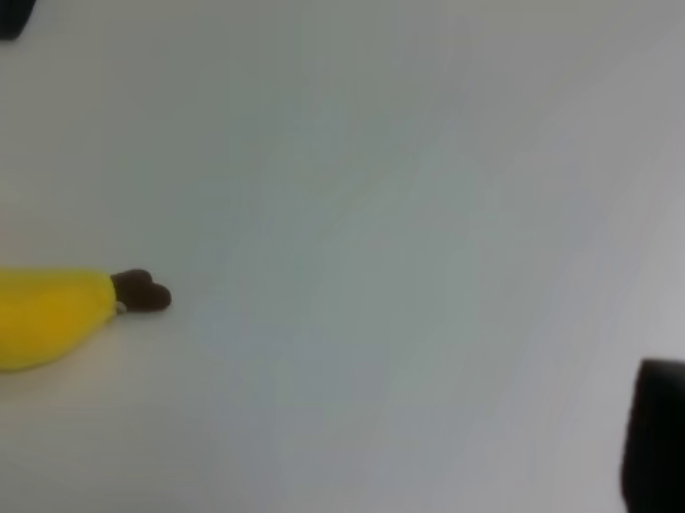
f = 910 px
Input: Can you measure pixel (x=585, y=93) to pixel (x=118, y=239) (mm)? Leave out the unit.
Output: 247
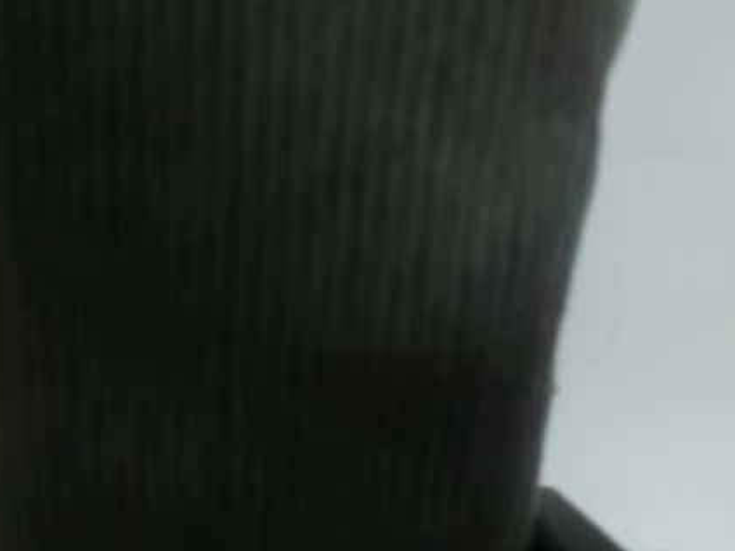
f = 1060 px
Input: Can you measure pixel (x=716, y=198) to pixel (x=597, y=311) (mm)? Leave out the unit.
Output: 34
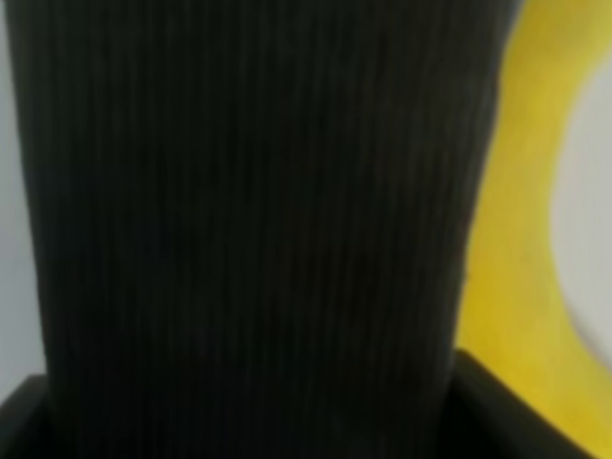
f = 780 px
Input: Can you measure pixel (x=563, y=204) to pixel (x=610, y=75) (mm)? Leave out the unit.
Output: 45
